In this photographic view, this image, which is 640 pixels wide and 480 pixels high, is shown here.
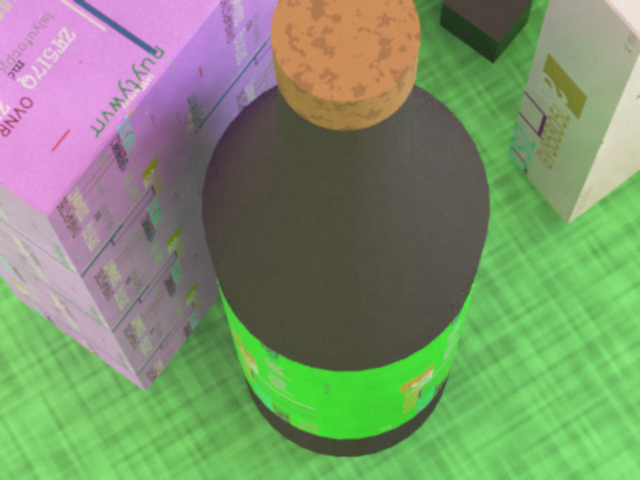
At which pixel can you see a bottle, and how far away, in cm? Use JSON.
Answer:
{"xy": [346, 229], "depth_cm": 41.6}

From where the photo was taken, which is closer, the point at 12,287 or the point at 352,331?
the point at 352,331

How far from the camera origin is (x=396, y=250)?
0.43 m

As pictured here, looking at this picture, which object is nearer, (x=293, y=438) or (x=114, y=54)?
(x=114, y=54)

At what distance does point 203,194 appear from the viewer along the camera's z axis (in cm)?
46.2

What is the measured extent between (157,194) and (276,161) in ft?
0.30

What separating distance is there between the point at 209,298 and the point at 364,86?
0.29 metres

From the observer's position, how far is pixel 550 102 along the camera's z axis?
22.88 inches

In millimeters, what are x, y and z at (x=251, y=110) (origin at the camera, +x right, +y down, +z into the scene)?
(-18, -34, 454)

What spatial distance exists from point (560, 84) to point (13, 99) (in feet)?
0.66

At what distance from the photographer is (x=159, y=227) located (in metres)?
0.52

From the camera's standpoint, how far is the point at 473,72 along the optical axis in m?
0.67

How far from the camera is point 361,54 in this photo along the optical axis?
13.76 inches

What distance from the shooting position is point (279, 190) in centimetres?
41.7

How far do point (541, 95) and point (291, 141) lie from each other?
214 mm

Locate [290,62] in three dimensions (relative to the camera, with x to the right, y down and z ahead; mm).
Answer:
(-6, -35, 349)

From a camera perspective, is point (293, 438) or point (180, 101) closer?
point (180, 101)

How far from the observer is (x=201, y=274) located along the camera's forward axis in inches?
23.67
